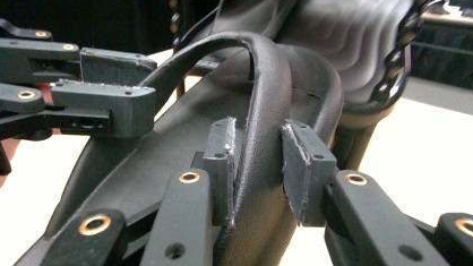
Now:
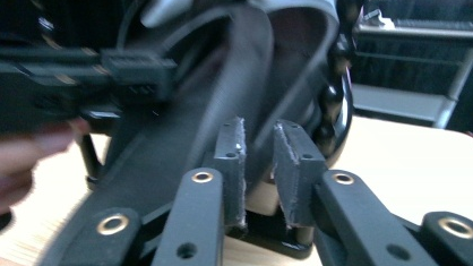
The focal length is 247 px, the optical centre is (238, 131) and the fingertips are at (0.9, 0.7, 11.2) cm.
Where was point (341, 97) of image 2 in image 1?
[403, 63]
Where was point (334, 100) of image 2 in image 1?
[396, 64]
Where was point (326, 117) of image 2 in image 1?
[387, 77]
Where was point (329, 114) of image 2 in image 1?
[389, 75]
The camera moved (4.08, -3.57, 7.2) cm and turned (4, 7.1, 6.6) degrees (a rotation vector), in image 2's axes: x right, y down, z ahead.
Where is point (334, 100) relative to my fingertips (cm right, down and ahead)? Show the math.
Match in image 1: (396, 64)
Lens distortion: small
Without the rotation = (396, 64) rotated by (-4, -7.1, -6.6) degrees = (347, 71)
Disparity in y = 71 − 100 = -29 px
Pixels from centre = 71 − 131 = -60 px
Depth = (focal length × move down − pixels from centre × move ahead) / disparity = (247 × (-3.57) − (-60) × 7.2) / (-29) = (-881.79 − (-432)) / (-29) = -449.79 / (-29) = 15.5 cm
Right of the camera = (x − centre x) × depth / focal length = (334 − 238) × 15.5 / 247 = 6.0 cm
Down from the camera = (y − centre y) × depth / focal length = (100 − 131) × 15.5 / 247 = -1.9 cm
Offset = (right, down, depth) − fingertips = (6.0, -1.9, 15.5) − (0.9, 0.7, 11.2) = (5.1, -2.6, 4.3) cm
Would the fingertips close on that exact spot? no
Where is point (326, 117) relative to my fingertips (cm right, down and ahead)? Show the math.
Match in image 1: (387, 77)
Lens distortion: small
Without the rotation = (387, 77) rotated by (-4, -7.1, -6.6) degrees = (341, 84)
Disparity in y = 84 − 117 = -33 px
Pixels from centre = 84 − 131 = -47 px
Depth = (focal length × move down − pixels from centre × move ahead) / disparity = (247 × (-3.57) − (-47) × 7.2) / (-33) = (-881.79 − (-338.4)) / (-33) = -543.39 / (-33) = 16.5 cm
Right of the camera = (x − centre x) × depth / focal length = (326 − 238) × 16.5 / 247 = 5.9 cm
Down from the camera = (y − centre y) × depth / focal length = (117 − 131) × 16.5 / 247 = -0.9 cm
Offset = (right, down, depth) − fingertips = (5.9, -0.9, 16.5) − (0.9, 0.7, 11.2) = (5.0, -1.6, 5.3) cm
Would the fingertips close on that exact spot? no
